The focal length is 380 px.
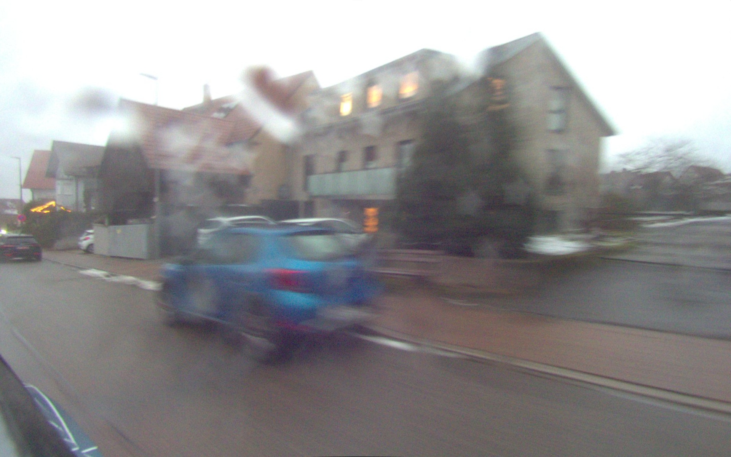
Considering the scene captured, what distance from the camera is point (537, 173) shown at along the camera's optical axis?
23.7ft

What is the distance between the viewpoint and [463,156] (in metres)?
8.03

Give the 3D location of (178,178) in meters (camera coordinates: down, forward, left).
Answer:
(-2.35, 18.82, 8.97)

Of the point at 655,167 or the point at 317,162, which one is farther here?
the point at 317,162

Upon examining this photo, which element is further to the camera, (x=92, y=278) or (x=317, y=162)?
(x=317, y=162)

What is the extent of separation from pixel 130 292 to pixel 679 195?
2103 centimetres

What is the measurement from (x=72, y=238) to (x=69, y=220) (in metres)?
1.38

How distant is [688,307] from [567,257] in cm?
251

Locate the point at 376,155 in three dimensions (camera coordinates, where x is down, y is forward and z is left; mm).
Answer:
(-3325, 18033, -782)

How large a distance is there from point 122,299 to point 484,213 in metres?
8.36

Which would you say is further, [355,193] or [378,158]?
[378,158]

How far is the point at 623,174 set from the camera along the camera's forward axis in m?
12.5

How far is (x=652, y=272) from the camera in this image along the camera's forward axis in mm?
7474

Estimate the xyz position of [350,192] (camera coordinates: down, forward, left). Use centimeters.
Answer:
(-152, 1707, 43)

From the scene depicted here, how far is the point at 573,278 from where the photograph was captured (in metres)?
7.57

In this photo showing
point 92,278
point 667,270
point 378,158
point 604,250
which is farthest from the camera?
point 378,158

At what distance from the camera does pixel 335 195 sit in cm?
1783

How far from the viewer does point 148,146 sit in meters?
18.6

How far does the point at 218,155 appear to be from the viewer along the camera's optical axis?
21258 millimetres

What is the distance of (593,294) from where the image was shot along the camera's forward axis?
21.3 ft

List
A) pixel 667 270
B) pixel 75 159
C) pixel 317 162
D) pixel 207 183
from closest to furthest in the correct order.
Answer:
pixel 667 270, pixel 207 183, pixel 317 162, pixel 75 159

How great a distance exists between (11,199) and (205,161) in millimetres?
28431

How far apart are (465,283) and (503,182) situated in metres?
2.18
